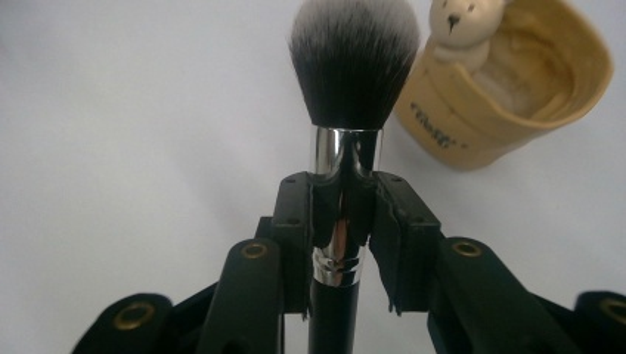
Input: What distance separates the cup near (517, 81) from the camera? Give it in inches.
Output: 7.7 in
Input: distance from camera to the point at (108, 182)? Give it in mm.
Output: 211 mm
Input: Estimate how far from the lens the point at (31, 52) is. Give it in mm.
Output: 235 mm
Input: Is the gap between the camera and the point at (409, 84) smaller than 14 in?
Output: yes
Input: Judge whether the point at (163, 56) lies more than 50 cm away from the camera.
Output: no
